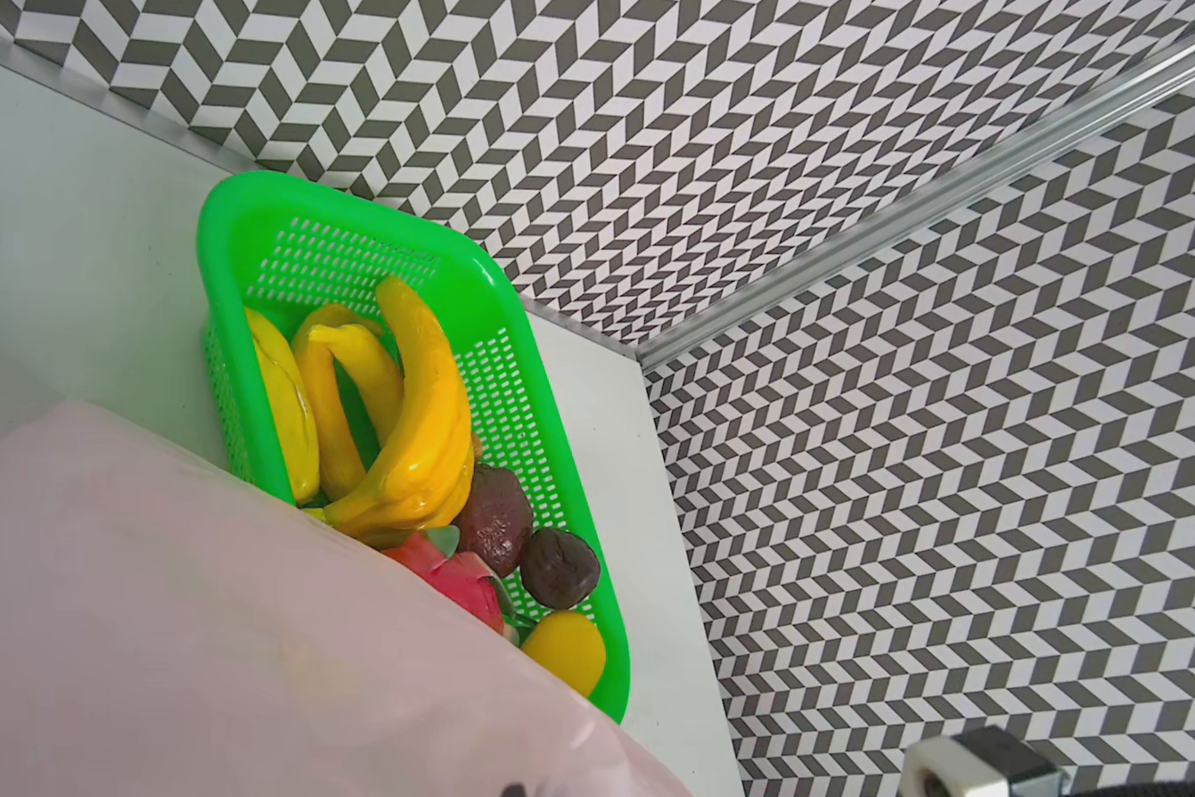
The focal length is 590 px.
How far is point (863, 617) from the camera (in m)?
0.72
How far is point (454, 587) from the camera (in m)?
0.36
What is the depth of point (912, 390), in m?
0.71
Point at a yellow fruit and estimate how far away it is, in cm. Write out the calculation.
Position in the image: (567, 649)
Opposite edges: (539, 623), (604, 670)
Size in pixels = sqrt((604 - 539)**2 + (670 - 623)**2) = 80 px
Actual size ~ 5.5 cm
Depth = focal length * actual size / size in pixels = 590 * 5.5 / 80 = 40.6 cm
